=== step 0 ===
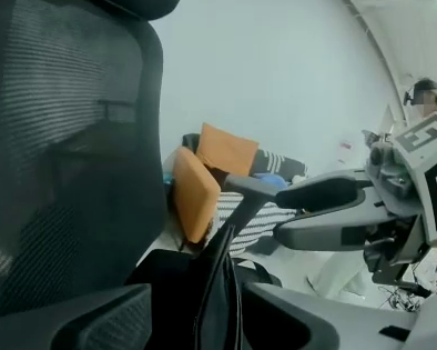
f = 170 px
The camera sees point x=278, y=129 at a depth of 1.7m.
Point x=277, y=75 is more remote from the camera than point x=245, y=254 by 0.2m.
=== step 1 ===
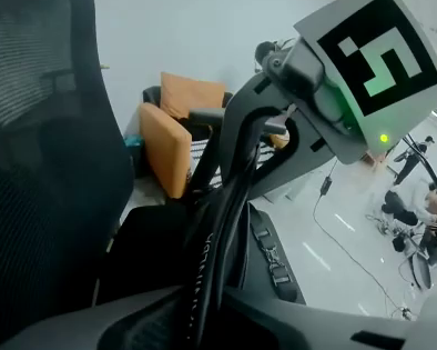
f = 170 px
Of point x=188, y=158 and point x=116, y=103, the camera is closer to point x=188, y=158.
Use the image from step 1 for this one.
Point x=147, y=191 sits 1.2m from the camera.
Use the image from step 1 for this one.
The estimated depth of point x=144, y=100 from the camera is 1.2m.
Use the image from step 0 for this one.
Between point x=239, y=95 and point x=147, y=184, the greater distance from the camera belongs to point x=239, y=95.
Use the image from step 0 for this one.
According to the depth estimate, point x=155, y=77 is 0.3m from the camera.
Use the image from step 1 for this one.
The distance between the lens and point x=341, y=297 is 0.9m.
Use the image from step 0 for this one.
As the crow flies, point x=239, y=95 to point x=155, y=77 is 1.2m.
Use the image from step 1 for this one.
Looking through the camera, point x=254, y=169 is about 0.2m away.
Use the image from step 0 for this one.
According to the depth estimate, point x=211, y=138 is 1.3m from the camera.
